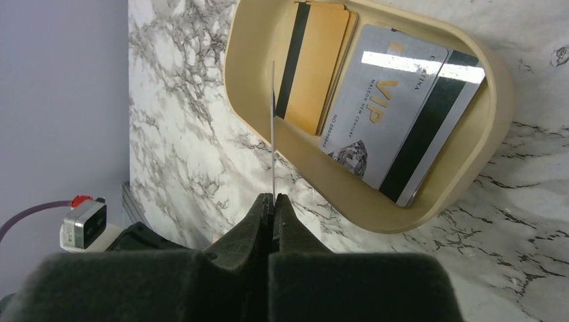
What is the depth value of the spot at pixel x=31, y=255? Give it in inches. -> 26.4 in
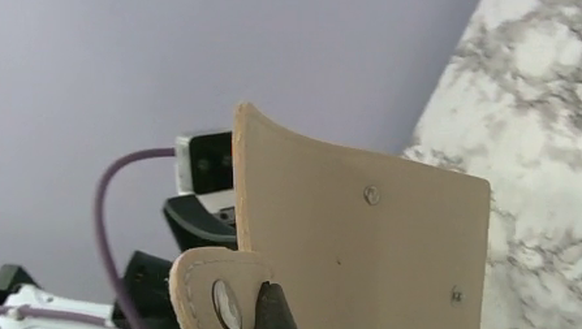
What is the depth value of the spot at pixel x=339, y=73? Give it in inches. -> 30.4 in
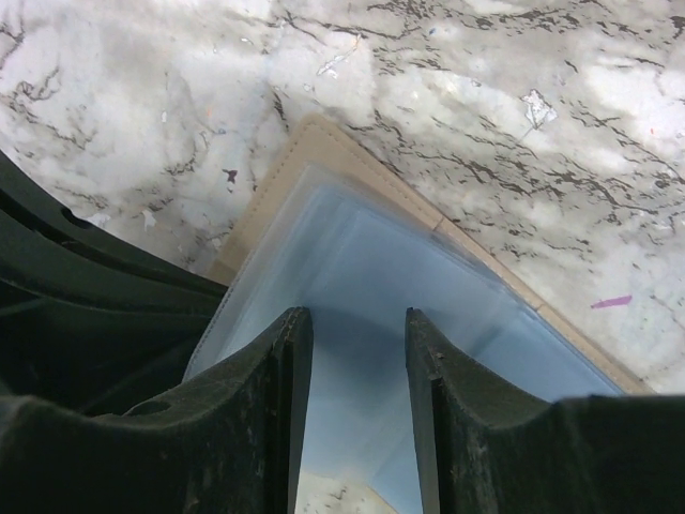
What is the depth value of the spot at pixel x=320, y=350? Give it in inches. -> 6.4 in
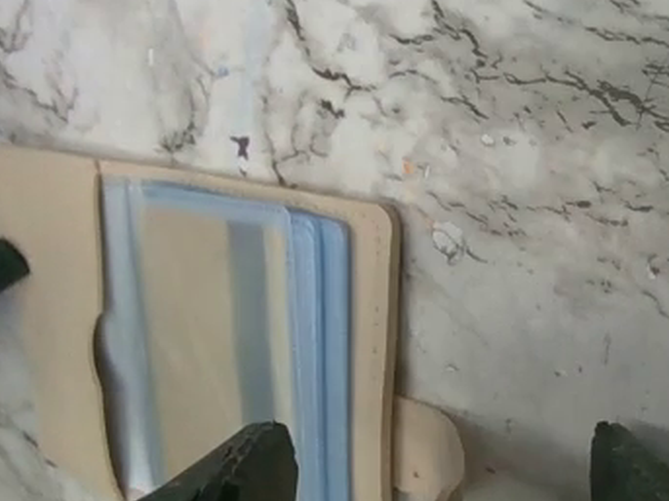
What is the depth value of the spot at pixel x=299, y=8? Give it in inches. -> 7.2 in
